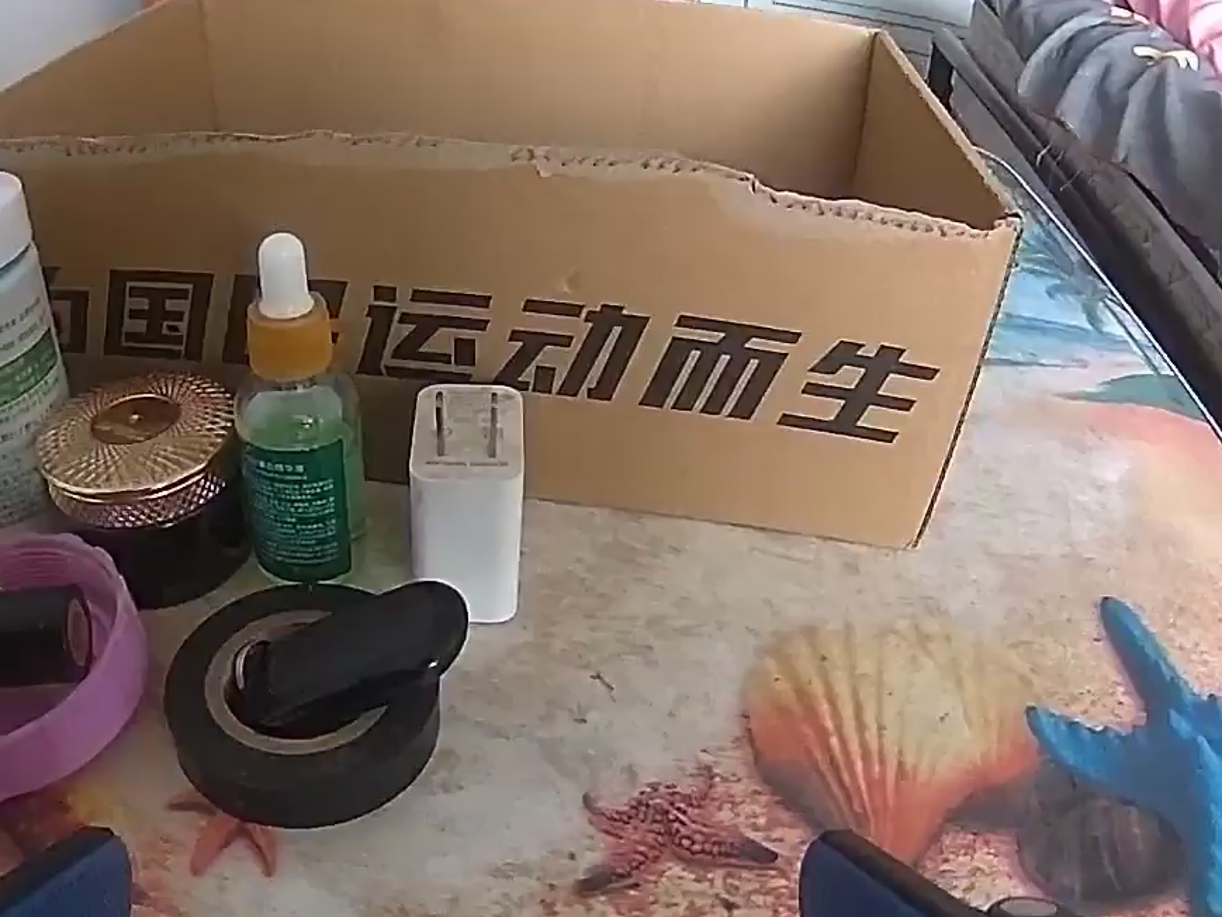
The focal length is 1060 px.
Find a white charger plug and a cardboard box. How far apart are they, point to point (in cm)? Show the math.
White charger plug: pixel (466, 447), depth ≈ 25.6 cm
Cardboard box: pixel (731, 251), depth ≈ 24.2 cm
Offset in the image plane ≈ 8.1 cm
Depth offset = 25.6 − 24.2 = 1.4 cm
Straight-line distance = √(offset in the image plane² + depth offset²) = √(8.1² + 1.4²) = 8.2 cm
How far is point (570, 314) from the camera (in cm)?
26.6
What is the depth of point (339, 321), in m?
0.280
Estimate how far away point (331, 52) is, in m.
0.424
